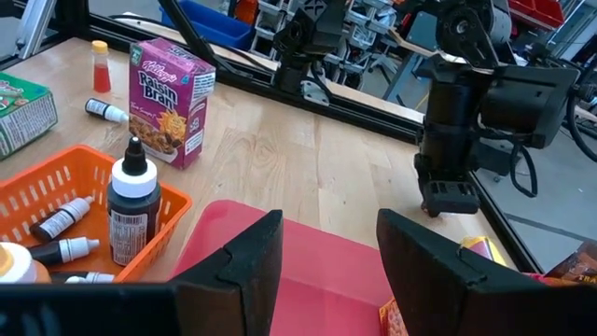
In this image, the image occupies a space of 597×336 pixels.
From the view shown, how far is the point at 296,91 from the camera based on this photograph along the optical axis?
558 mm

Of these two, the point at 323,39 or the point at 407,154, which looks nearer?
the point at 323,39

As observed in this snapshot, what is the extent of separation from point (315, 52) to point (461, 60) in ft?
0.783

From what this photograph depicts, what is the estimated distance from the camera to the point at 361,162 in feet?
1.642

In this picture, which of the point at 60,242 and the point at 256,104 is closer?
the point at 60,242

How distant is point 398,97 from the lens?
3.190 meters

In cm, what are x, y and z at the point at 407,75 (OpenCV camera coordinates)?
(89.8, -79.4, 253.2)

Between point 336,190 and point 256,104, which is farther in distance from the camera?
point 256,104

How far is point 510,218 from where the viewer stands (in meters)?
2.306

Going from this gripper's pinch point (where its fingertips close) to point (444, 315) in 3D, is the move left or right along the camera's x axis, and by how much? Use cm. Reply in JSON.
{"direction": "right", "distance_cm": 2.1}

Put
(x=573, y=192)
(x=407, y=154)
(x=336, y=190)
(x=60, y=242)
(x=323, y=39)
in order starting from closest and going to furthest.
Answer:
1. (x=60, y=242)
2. (x=336, y=190)
3. (x=323, y=39)
4. (x=407, y=154)
5. (x=573, y=192)

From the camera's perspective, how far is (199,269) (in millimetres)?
63

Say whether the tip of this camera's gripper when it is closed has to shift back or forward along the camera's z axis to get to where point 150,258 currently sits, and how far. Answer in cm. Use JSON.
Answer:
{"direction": "forward", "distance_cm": 12.2}

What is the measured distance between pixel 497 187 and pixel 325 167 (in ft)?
9.057

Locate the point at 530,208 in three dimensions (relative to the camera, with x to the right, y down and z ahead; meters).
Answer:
(1.959, 0.334, 2.534)

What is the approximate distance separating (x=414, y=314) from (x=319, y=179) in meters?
0.350

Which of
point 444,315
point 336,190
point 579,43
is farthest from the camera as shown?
point 579,43

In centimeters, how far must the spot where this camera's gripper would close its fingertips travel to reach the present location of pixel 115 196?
16.3

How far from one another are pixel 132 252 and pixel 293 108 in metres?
0.394

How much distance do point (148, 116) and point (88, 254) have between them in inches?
5.74

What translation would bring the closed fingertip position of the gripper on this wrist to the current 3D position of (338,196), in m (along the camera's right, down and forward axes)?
(0.042, 0.019, 0.303)

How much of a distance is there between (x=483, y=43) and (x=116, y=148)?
0.411 m

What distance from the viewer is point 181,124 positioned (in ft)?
1.005

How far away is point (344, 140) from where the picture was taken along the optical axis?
535 mm

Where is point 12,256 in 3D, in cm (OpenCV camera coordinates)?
(-13.0, 3.9, 13.4)

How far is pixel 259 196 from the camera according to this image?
0.362 metres

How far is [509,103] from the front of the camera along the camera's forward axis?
297mm
